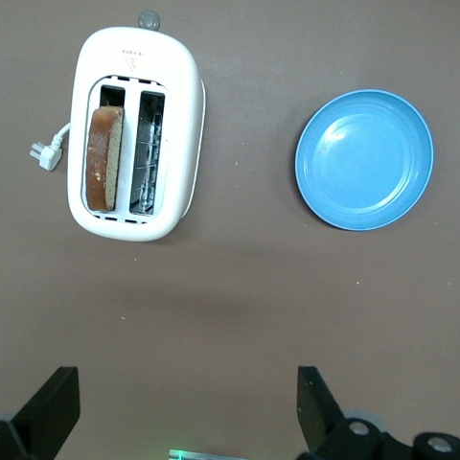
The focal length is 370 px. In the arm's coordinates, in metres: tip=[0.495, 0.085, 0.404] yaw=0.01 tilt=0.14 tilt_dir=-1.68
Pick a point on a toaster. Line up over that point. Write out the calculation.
Toaster: pixel (138, 98)
Spot straight below the gripper: (210, 212)
Gap right in the image ≈ -0.070 m
Gap up in the image ≈ 0.149 m
Image right, in the arm's axes = (cos(yaw), sin(yaw)) = (cos(0.01), sin(0.01)) = (1.000, 0.010)
Image up, in the arm's axes = (-sin(yaw), cos(yaw)) = (-0.010, 1.000)
Move = gap right × image right + gap up × image up = -0.070 × (1.000, 0.010) + 0.149 × (-0.010, 1.000) = (-0.071, 0.148) m
Goal = tip + move = (0.495, 0.085) + (-0.071, 0.148) = (0.424, 0.233) m
Length of the move = √((-0.071)² + 0.148²) = 0.164 m
Lined up already (within 0.02 m)? 0.164 ≥ 0.02, so no
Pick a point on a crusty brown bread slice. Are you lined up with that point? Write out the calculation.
Crusty brown bread slice: pixel (102, 150)
Spot straight below the gripper: (210, 212)
Gap right in the image ≈ -0.093 m
Gap up in the image ≈ 0.096 m
Image right, in the arm's axes = (cos(yaw), sin(yaw)) = (cos(0.01), sin(0.01)) = (1.000, 0.010)
Image up, in the arm's axes = (-sin(yaw), cos(yaw)) = (-0.010, 1.000)
Move = gap right × image right + gap up × image up = -0.093 × (1.000, 0.010) + 0.096 × (-0.010, 1.000) = (-0.094, 0.095) m
Goal = tip + move = (0.495, 0.085) + (-0.094, 0.095) = (0.401, 0.180) m
Length of the move = √((-0.094)² + 0.095²) = 0.134 m
Lined up (within 0.02 m)? 0.134 ≥ 0.02, so no
